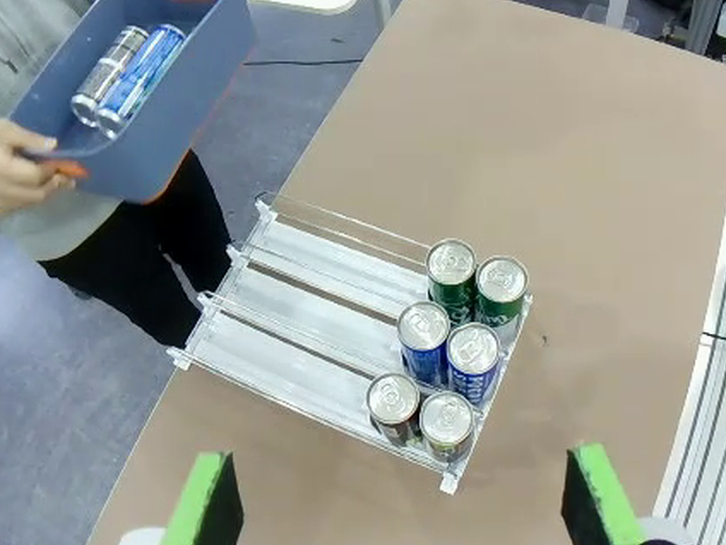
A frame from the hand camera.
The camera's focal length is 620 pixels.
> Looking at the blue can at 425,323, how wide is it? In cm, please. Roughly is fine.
4 centimeters
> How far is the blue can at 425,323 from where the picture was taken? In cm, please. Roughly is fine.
59 centimeters
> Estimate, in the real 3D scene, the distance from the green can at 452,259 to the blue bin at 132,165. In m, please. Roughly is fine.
0.34 meters
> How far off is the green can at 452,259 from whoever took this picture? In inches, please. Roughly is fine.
24 inches
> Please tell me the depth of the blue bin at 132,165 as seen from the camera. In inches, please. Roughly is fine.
22 inches
